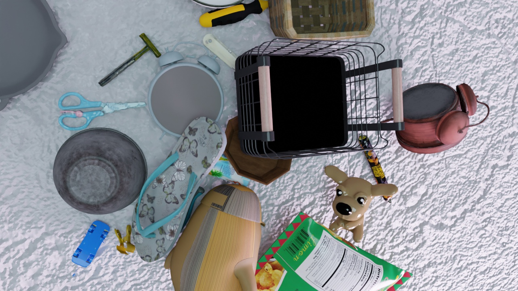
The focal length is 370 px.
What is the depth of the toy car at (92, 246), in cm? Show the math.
Opposite edges: (103, 222), (78, 265)
Actual size ≈ 8.4 cm
Size in pixels = sqrt((103 - 78)^2 + (265 - 222)^2) = 50 px
Depth = focal length * actual size / size in pixels = 370 * 8.4 / 50 = 62.2 cm
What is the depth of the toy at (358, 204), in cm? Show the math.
Opposite edges: (324, 168), (397, 191)
Actual size ≈ 13.8 cm
Size in pixels = sqrt((397 - 324)^2 + (191 - 168)^2) = 77 px
Depth = focal length * actual size / size in pixels = 370 * 13.8 / 77 = 66.3 cm
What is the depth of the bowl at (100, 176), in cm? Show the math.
Opposite edges: (53, 171), (147, 171)
Actual size ≈ 14.7 cm
Size in pixels = 147 - 53 = 94 px
Depth = focal length * actual size / size in pixels = 370 * 14.7 / 94 = 57.9 cm
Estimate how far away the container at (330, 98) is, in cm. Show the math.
Opposite edges: (236, 98), (403, 99)
Actual size ≈ 25.6 cm
Size in pixels = sqrt((403 - 236)^2 + (99 - 98)^2) = 167 px
Depth = focal length * actual size / size in pixels = 370 * 25.6 / 167 = 56.7 cm
